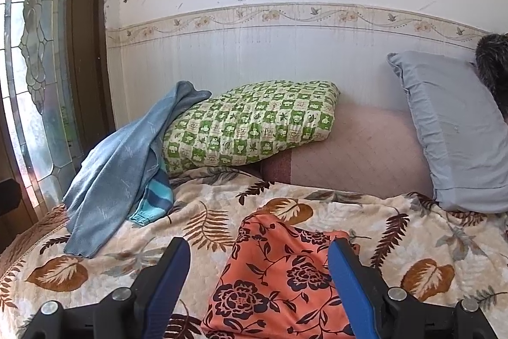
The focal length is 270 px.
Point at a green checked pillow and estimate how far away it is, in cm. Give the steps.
Pixel: (238, 127)
Edge pixels: (163, 144), (335, 103)
Size in the image = √((335 - 163)² + (144 - 103)²) = 177 px
Real size ≈ 52.0 cm
Depth = focal length · real size / size in the image = 270 · 52.0 / 177 = 79.3 cm
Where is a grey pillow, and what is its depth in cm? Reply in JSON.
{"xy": [464, 135], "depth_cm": 57.4}
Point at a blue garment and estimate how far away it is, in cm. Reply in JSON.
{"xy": [116, 172], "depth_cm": 67.0}
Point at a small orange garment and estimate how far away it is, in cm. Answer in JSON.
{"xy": [274, 297], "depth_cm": 36.1}
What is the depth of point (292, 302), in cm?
35.7
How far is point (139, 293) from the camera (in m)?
0.082
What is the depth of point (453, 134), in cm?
58.0
